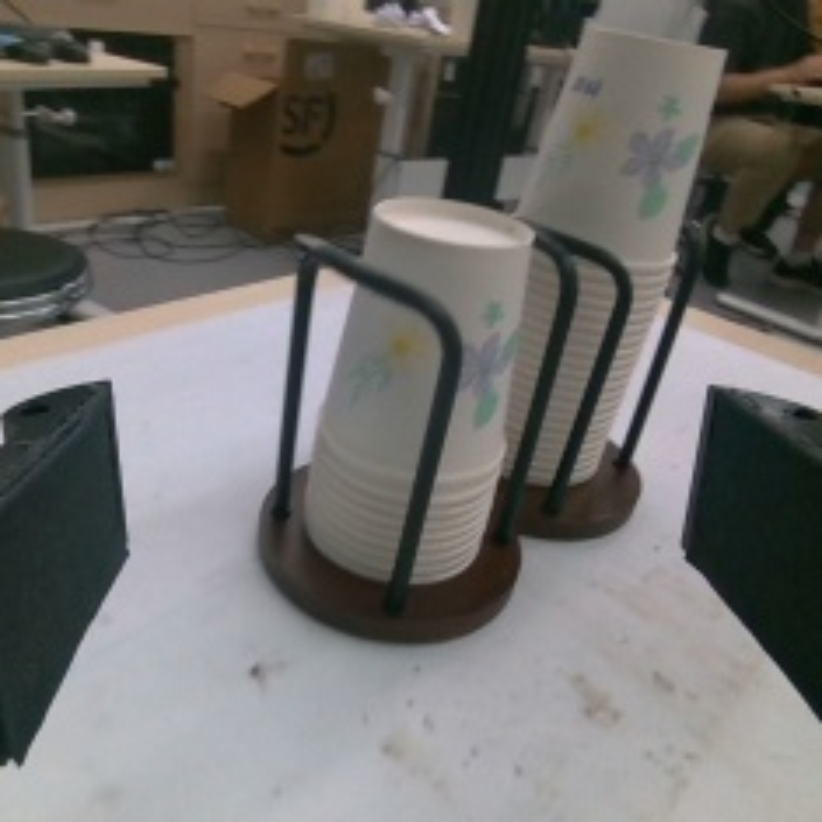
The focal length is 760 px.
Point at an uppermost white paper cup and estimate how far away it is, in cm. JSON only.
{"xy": [606, 194], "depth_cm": 28.7}
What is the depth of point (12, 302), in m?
1.028
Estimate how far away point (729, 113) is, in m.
2.716
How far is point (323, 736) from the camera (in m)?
0.231
